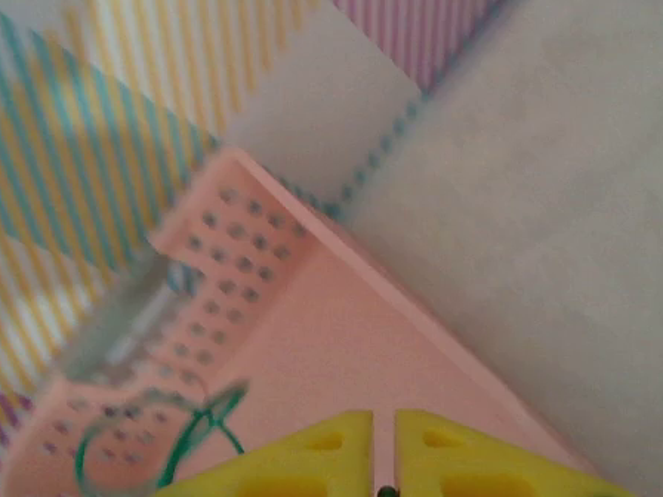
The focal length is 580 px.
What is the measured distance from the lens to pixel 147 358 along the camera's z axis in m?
0.310

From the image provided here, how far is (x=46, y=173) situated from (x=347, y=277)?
149 millimetres

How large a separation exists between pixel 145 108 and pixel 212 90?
0.032 metres

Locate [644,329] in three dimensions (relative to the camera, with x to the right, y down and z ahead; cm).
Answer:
(11.7, 3.0, 21.1)

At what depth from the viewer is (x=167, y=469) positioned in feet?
1.114

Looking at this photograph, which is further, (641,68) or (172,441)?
(172,441)

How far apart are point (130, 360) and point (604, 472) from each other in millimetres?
225

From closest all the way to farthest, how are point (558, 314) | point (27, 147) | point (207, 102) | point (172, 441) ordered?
point (558, 314) → point (27, 147) → point (207, 102) → point (172, 441)

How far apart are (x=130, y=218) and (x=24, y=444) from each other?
0.123 meters

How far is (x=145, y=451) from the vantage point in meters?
0.339

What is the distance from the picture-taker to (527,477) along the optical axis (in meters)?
0.068

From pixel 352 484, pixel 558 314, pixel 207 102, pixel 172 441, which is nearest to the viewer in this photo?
pixel 352 484

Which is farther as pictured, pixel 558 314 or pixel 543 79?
pixel 543 79

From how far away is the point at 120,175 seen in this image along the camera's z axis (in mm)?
282

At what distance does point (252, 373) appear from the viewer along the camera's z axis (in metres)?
0.327

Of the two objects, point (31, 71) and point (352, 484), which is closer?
point (352, 484)

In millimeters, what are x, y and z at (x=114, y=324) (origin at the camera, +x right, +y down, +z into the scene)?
(-106, 37, 295)

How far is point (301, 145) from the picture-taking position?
321mm

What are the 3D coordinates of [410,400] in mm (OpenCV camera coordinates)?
(35, 67, 259)

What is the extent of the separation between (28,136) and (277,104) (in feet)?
0.374

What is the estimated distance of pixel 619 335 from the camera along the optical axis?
21.6 centimetres

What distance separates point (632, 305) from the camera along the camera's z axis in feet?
0.708

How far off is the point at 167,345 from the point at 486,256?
17.0 cm
